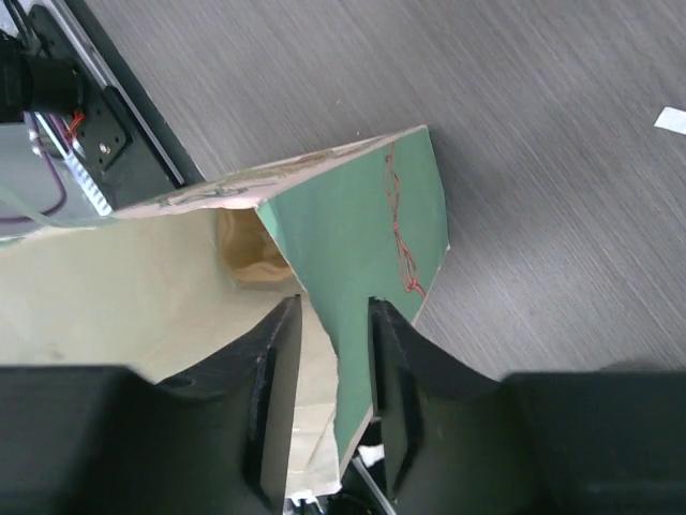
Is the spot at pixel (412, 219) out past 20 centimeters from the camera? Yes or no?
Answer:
yes
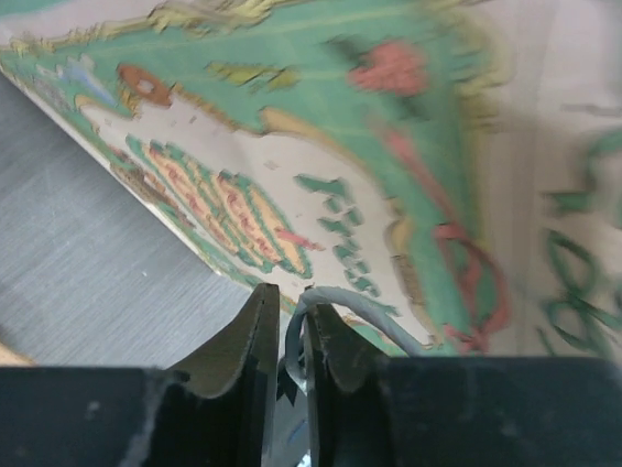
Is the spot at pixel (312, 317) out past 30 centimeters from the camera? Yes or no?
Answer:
no
